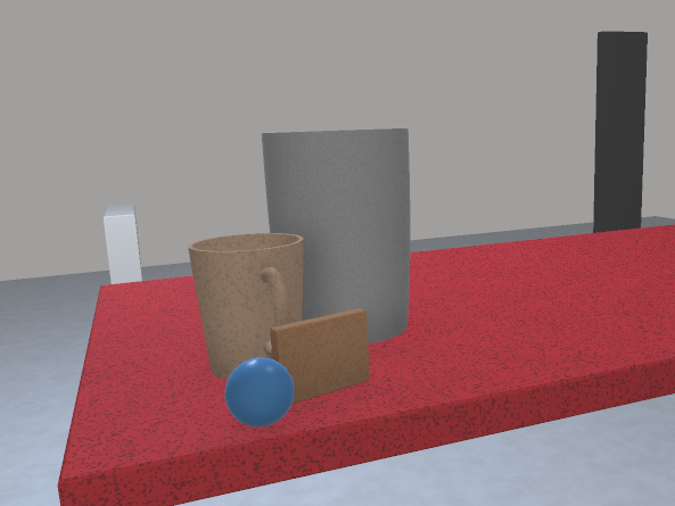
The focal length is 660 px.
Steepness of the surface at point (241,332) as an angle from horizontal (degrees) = 85
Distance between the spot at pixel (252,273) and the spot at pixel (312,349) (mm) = 73
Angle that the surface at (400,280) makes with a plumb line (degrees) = 4
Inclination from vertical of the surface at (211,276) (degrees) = 4
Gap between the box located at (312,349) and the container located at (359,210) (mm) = 72
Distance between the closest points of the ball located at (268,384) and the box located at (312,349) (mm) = 5
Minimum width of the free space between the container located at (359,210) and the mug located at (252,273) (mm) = 8
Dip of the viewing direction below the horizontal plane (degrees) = 10
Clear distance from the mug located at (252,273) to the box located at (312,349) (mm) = 9
